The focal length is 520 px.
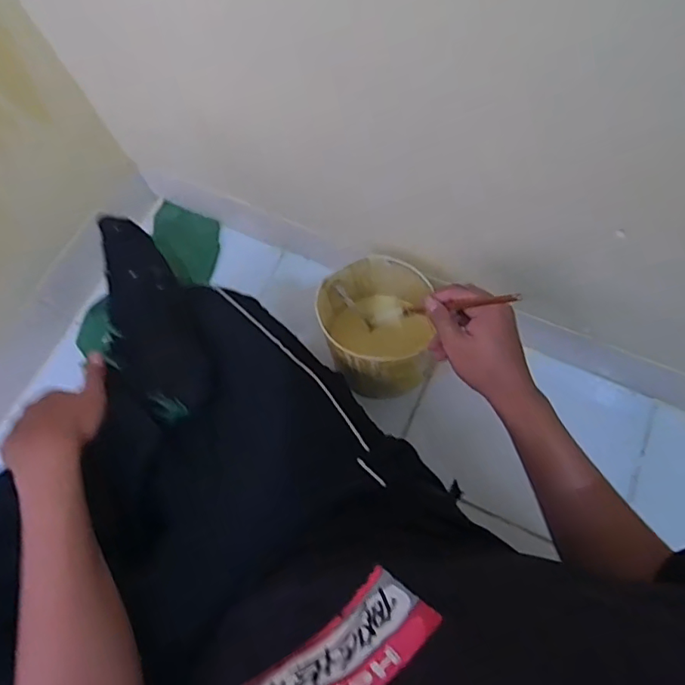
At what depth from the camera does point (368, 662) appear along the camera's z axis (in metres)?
0.299

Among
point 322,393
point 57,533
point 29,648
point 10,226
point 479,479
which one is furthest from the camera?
point 479,479

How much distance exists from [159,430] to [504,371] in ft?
1.230

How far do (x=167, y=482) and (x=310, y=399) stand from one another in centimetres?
17.3

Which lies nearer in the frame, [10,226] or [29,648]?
[29,648]

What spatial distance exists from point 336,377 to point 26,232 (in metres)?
0.482

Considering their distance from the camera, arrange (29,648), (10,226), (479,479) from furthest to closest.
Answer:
(479,479)
(10,226)
(29,648)

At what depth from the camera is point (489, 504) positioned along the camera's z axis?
83.2 cm

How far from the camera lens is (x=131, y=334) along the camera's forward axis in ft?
1.983

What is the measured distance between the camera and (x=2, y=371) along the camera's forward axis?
2.449 ft

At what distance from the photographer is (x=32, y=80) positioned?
654 mm

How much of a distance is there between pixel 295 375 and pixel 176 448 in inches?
5.99

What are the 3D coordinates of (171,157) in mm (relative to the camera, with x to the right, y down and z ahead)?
(-251, -274, 766)

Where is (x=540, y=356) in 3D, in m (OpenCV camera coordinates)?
(0.282, 0.019, 0.735)

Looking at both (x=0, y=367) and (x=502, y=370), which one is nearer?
(x=502, y=370)

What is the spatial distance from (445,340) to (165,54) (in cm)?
45.0

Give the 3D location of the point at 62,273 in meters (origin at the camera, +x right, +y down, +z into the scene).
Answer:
(-0.428, -0.106, 0.806)

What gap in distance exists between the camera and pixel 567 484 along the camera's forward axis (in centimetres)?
46.7

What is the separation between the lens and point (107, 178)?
2.665 feet

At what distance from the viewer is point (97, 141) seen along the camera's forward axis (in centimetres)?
77.3

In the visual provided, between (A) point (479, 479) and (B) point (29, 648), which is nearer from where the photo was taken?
(B) point (29, 648)

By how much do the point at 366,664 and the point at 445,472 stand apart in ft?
1.907

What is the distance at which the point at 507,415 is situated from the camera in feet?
1.592
